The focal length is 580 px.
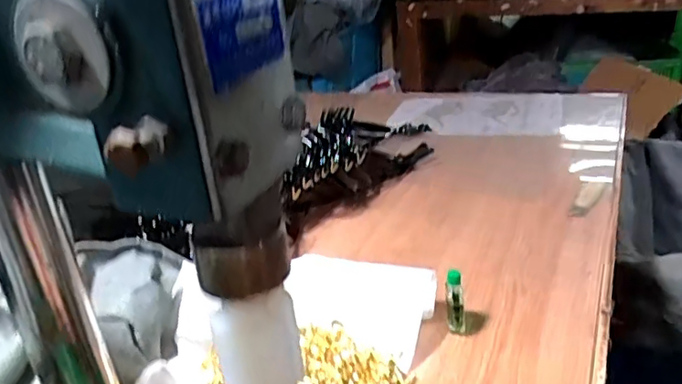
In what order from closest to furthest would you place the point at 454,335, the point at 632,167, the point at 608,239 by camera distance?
the point at 454,335, the point at 608,239, the point at 632,167

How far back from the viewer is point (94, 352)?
258 millimetres

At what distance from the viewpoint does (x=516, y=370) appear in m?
0.433

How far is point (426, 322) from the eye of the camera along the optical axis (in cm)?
49.6

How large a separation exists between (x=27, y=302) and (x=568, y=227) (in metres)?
0.544

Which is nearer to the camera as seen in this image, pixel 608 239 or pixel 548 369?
pixel 548 369

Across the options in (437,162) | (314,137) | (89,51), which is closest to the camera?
(89,51)

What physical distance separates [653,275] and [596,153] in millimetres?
184

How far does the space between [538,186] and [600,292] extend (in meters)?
0.343

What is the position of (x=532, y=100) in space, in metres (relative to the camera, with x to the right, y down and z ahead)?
(0.353, -0.169, 1.060)

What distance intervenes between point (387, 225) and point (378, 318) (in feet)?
0.645

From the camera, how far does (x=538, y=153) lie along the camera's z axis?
856 millimetres

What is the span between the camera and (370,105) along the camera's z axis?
48.75 inches

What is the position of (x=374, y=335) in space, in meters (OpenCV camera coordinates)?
(0.028, 0.119, 0.480)

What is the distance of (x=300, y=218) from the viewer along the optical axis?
26.22 inches

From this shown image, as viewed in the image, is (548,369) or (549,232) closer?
(548,369)

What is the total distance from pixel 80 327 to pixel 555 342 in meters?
0.358

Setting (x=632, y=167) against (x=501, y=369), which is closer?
(x=501, y=369)

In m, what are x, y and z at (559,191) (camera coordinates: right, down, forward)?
(0.319, -0.001, 0.838)

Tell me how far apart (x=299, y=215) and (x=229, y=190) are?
20.33 inches

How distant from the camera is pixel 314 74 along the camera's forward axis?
101.90 inches

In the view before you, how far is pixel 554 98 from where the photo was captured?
1033mm

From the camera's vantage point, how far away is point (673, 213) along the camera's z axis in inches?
45.06
